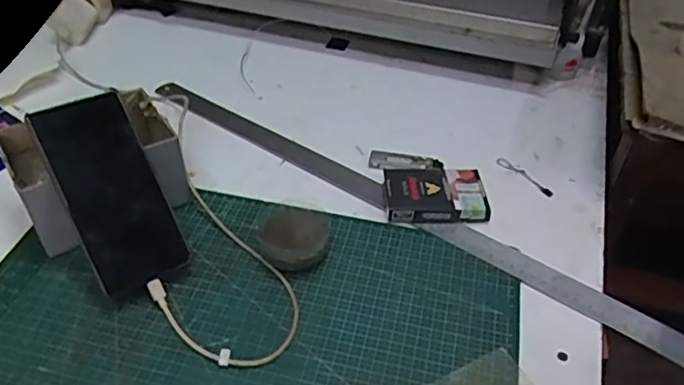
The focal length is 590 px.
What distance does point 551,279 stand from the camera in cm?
51.8

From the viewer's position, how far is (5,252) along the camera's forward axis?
1.768ft

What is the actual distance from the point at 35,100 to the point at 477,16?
559mm

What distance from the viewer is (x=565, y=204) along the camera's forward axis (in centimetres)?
59.4

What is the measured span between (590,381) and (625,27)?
507mm

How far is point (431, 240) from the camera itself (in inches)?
21.79

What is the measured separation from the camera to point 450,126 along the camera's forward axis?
67.5cm

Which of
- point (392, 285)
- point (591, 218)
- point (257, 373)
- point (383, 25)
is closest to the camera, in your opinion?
point (257, 373)

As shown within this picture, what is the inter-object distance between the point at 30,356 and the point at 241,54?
0.492m

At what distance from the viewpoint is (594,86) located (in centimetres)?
78.5

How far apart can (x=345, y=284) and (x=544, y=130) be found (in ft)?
1.069

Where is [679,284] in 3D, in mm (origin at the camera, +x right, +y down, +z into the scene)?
(603, 164, 1052)

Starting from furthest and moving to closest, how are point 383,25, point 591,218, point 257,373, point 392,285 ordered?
1. point 383,25
2. point 591,218
3. point 392,285
4. point 257,373

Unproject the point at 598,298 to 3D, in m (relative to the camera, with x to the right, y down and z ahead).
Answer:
(0.219, 0.091, 0.502)

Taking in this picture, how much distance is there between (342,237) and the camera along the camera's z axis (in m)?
0.554

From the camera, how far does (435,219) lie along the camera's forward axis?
56.5 cm

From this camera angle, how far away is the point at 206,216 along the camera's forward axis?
573mm

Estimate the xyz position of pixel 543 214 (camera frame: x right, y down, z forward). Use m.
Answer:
(0.201, 0.022, 0.587)

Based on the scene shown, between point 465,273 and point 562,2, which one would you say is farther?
point 562,2

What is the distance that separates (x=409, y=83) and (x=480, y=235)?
0.930ft

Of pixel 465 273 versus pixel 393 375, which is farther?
pixel 465 273

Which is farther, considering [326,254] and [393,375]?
[326,254]

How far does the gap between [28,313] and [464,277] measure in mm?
371
